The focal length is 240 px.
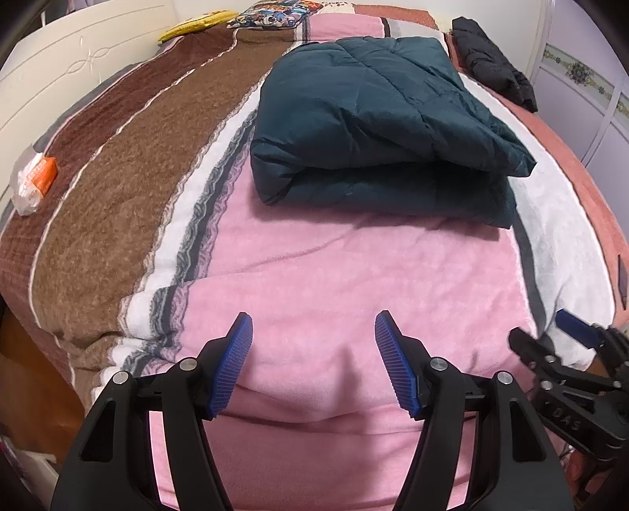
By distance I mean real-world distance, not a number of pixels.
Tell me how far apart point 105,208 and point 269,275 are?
10.11 inches

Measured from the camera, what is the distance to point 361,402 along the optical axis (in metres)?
0.157

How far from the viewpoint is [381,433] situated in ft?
0.497

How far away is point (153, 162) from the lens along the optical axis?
26.8cm

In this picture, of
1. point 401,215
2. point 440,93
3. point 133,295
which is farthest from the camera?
point 401,215

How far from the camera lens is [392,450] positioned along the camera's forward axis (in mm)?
142

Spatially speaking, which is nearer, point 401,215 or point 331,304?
point 331,304

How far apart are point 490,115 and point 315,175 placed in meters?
0.182

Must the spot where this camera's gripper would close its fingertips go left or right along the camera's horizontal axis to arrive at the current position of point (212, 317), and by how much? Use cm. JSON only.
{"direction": "left", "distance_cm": 7.5}

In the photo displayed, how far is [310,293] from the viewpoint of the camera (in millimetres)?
189

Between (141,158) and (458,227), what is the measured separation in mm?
431

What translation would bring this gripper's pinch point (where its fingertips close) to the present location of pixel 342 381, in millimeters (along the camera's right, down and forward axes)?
(23, 56, 30)

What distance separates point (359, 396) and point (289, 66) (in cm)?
31.2

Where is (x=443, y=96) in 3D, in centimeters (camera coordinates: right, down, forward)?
(11.2, -13.8, 15.0)

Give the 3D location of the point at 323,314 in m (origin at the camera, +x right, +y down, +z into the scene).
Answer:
(0.010, 0.043, 0.181)

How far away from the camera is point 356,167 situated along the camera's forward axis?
18.5 cm

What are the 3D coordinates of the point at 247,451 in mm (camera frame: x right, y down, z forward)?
(-49, 149, 138)

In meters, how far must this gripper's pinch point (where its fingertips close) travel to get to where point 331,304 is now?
0.057

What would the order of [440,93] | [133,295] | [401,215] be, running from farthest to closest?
1. [401,215]
2. [133,295]
3. [440,93]

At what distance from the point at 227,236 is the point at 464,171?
0.239m

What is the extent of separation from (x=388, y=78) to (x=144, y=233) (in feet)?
0.915

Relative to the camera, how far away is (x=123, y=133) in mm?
332

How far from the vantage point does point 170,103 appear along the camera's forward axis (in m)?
0.382

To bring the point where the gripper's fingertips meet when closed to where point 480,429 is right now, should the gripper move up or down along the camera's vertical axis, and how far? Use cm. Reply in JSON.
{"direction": "down", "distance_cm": 2.3}

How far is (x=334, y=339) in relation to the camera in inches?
6.83

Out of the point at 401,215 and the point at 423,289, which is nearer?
the point at 423,289
